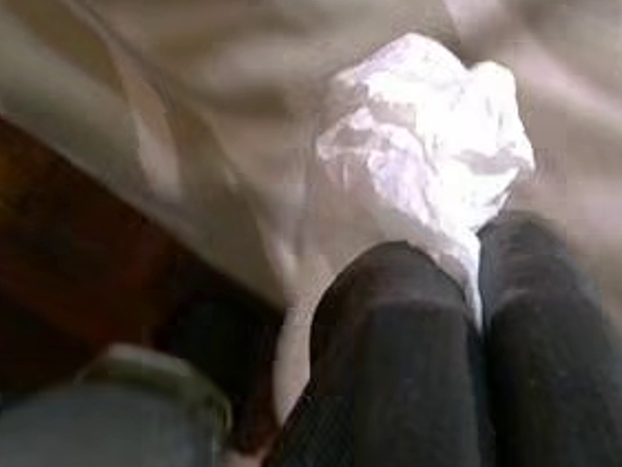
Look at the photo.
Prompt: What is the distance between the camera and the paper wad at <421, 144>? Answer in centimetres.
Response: 9.7 cm

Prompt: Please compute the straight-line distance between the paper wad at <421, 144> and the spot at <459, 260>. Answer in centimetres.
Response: 1.9 cm

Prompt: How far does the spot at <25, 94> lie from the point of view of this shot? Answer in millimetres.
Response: 278 mm

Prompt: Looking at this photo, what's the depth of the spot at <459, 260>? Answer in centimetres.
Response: 8.3 cm

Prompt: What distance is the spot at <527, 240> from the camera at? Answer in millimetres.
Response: 87 mm

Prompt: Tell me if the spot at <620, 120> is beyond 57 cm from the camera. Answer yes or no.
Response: No

